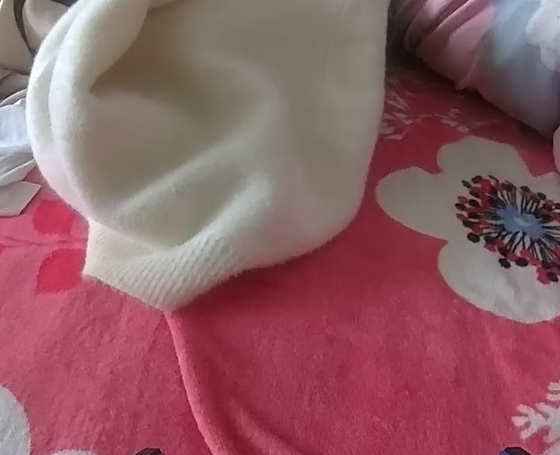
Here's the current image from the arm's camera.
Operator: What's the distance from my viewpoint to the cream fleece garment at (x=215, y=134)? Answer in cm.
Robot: ~33.3 cm
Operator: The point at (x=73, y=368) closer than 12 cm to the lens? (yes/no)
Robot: no
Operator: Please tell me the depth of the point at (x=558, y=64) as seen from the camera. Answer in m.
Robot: ~0.374 m
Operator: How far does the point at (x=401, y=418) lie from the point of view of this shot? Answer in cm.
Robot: ~24.5 cm
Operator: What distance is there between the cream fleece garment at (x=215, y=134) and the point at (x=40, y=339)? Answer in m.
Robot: ~0.171 m
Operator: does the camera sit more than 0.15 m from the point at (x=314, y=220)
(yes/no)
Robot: yes
